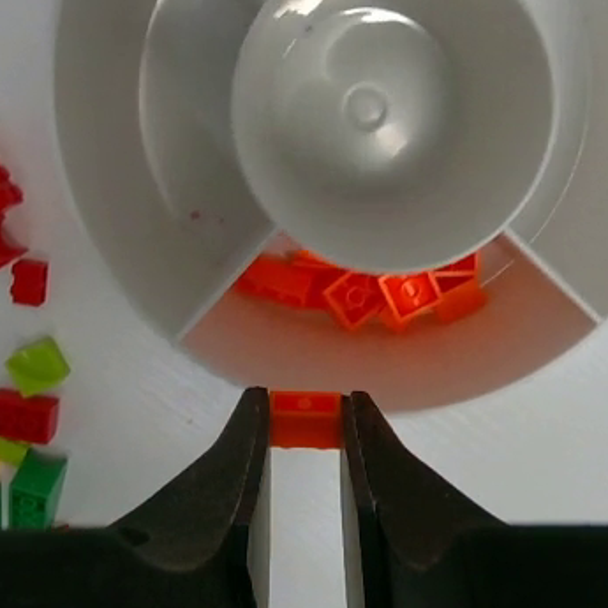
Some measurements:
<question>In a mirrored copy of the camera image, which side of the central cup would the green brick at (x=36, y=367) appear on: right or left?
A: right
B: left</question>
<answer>A: right</answer>
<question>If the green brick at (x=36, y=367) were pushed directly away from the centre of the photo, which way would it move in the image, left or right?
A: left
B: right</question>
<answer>A: left</answer>
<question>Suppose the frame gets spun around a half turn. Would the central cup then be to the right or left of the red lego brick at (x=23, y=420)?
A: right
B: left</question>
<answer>B: left</answer>
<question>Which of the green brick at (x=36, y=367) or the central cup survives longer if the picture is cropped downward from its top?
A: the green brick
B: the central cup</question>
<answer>A: the green brick</answer>
